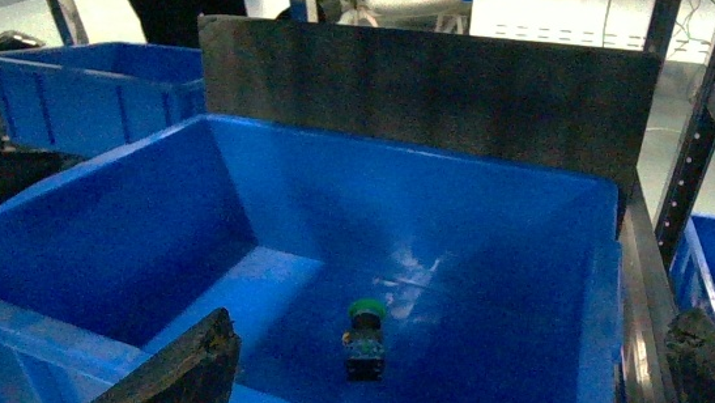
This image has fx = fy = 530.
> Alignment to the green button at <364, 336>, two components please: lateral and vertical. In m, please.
Needs 0.052 metres left and 0.277 metres down to point at the green button at <364, 336>.
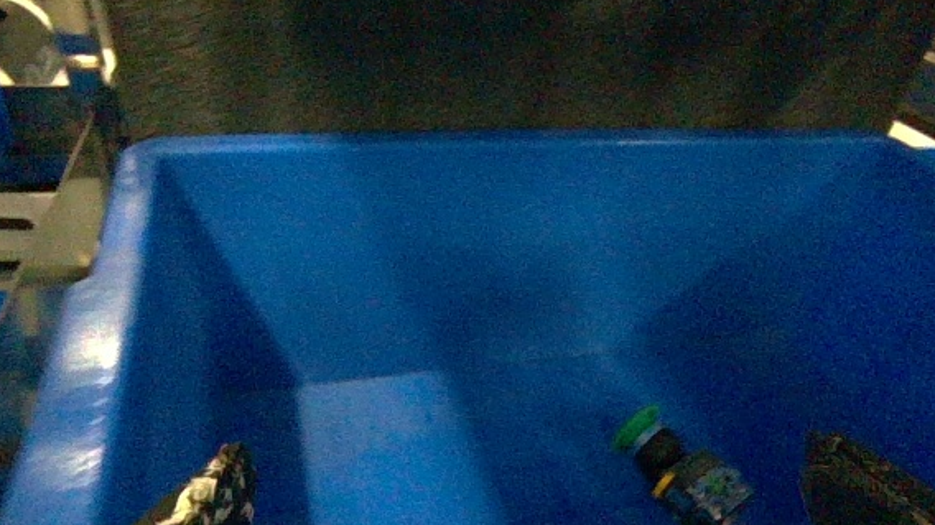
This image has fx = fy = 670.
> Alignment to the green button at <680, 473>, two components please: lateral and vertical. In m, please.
Needs 0.104 metres right and 0.194 metres down to point at the green button at <680, 473>.
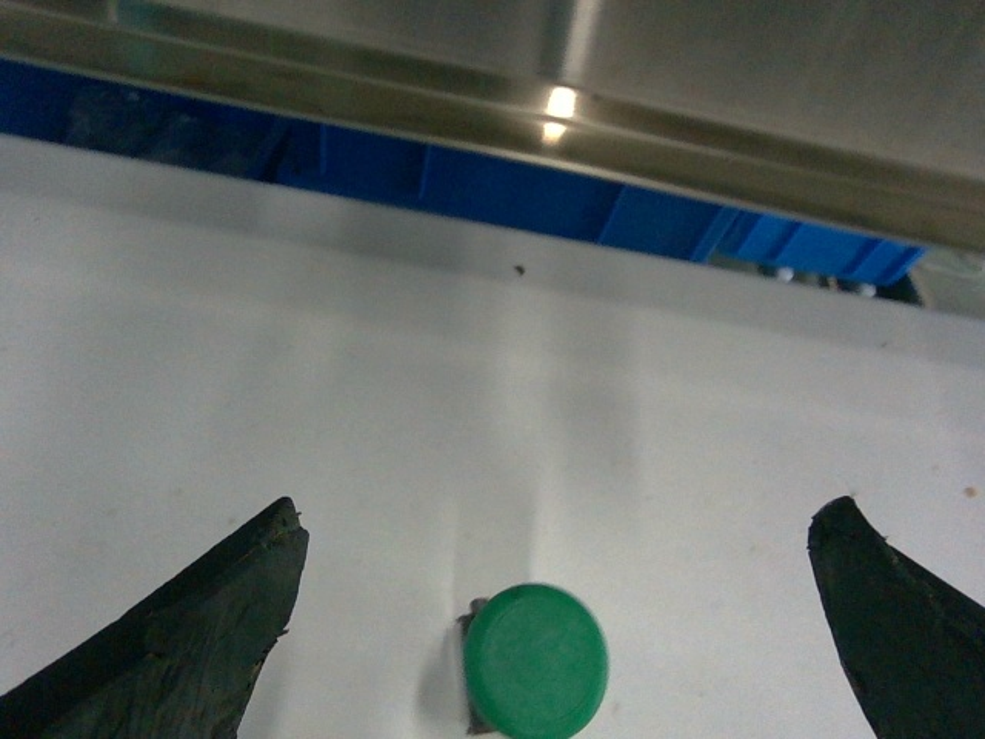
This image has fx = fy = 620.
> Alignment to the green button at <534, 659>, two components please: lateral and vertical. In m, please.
Needs 0.002 metres left and 0.067 metres down to point at the green button at <534, 659>.
